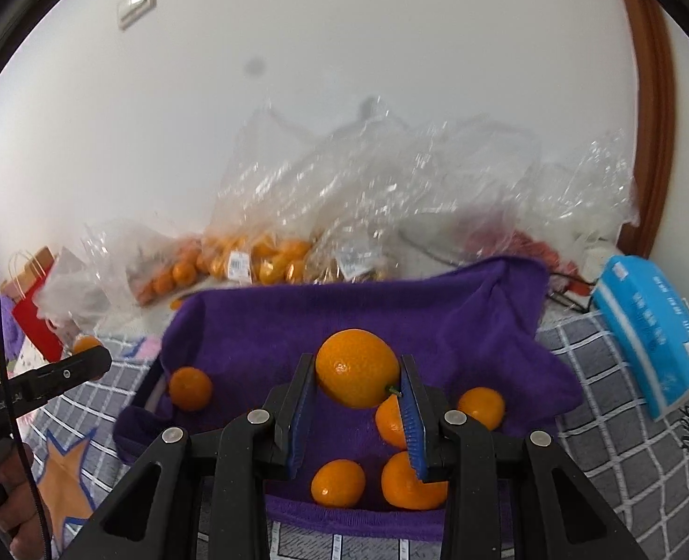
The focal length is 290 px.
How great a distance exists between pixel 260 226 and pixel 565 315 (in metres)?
0.364

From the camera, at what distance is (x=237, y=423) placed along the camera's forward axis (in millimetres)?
71

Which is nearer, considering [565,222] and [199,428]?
[199,428]

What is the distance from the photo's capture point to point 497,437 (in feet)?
0.219

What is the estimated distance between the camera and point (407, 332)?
253 millimetres

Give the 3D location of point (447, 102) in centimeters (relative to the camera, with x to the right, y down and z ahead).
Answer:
(12.6, -22.5, 29.8)

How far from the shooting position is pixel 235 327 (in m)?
0.294

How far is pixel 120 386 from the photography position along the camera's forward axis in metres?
0.252

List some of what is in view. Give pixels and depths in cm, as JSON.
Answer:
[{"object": "round orange", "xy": [357, 373], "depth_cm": 9.9}]

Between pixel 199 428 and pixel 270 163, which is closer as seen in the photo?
pixel 199 428

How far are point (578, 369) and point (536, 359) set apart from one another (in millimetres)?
65

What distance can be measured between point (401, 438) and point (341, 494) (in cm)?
5.3

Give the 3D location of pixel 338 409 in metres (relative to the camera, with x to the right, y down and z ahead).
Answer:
(-0.005, 0.100, 0.206)

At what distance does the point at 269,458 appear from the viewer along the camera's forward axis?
0.064 m

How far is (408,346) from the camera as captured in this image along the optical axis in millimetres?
242

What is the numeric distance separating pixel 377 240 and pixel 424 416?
23.3 centimetres

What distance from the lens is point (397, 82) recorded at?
0.293 meters

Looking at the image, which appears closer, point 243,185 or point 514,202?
point 514,202
